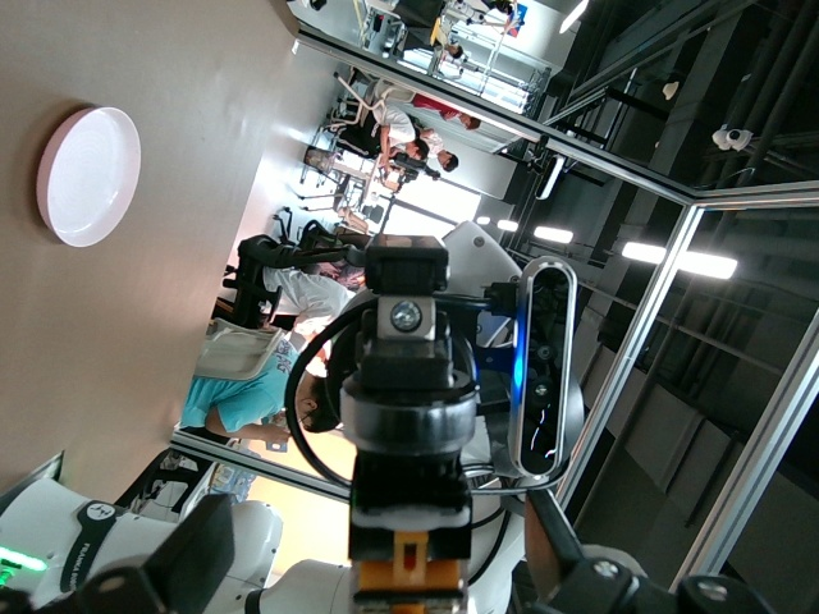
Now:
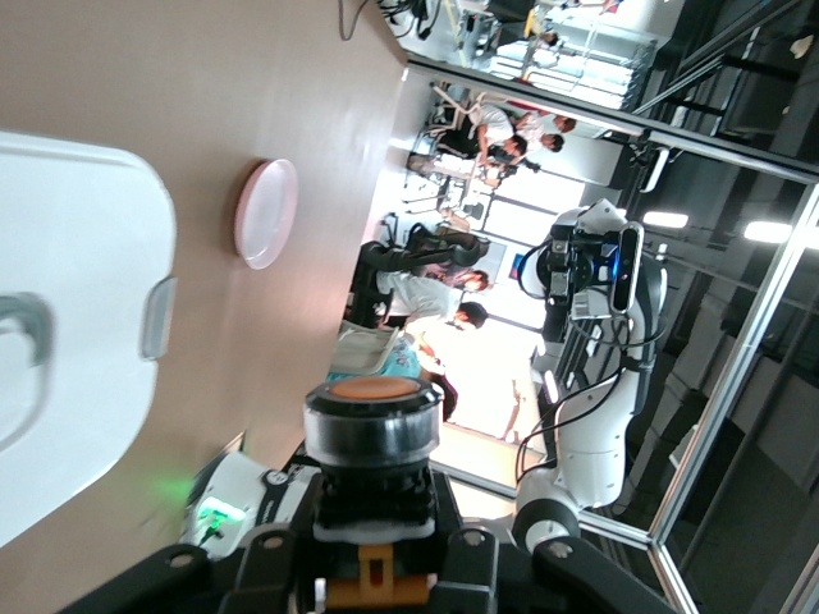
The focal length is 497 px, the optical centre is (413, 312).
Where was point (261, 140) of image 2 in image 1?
[82, 76]
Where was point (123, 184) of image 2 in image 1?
out of view
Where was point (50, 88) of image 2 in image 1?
out of view
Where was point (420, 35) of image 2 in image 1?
[313, 4]
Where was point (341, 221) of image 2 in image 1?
[209, 203]
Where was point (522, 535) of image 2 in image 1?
hidden
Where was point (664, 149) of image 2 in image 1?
[560, 157]
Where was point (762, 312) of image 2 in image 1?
[640, 328]
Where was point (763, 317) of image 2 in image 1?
[641, 333]
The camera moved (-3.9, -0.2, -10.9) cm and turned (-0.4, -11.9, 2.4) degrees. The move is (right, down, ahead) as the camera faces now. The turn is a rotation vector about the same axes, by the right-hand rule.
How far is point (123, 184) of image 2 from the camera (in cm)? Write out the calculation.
Match in image 1: out of view, so can't triangulate
Estimated depth ≈ 29.5 cm
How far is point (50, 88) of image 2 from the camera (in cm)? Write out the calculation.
Match in image 1: out of view, so can't triangulate
Estimated depth ≈ 38.7 cm
